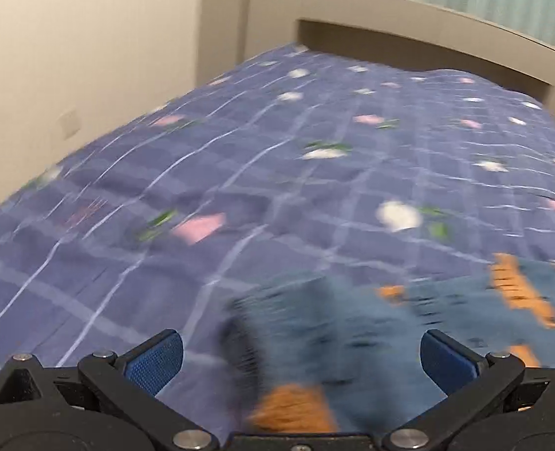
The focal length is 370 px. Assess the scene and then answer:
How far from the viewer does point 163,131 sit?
1.543 feet

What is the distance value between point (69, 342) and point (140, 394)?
16.3cm

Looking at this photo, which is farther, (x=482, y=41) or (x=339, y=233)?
(x=482, y=41)

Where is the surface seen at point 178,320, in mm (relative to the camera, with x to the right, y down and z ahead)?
(-64, 60, 223)

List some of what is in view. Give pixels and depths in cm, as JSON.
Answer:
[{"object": "quilt", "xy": [248, 180], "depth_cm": 38.5}, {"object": "pants", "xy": [470, 322], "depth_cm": 24.1}]

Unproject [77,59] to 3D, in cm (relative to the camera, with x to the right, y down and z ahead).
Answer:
(-72.9, -60.3, 110.2)

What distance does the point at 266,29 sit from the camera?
169.4 centimetres

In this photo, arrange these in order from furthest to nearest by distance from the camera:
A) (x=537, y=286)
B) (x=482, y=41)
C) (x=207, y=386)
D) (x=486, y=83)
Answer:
1. (x=482, y=41)
2. (x=486, y=83)
3. (x=537, y=286)
4. (x=207, y=386)

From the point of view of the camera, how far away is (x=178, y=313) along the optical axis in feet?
0.75

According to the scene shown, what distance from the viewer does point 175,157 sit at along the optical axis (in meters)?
0.41

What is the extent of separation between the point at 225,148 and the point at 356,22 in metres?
1.49

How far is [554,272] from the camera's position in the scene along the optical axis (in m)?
0.28

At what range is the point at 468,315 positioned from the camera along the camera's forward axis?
9.69 inches

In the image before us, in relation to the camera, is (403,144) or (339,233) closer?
(339,233)

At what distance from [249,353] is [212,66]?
6.395ft

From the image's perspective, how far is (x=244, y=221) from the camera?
323 millimetres

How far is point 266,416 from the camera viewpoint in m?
0.14

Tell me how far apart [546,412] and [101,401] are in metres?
0.10
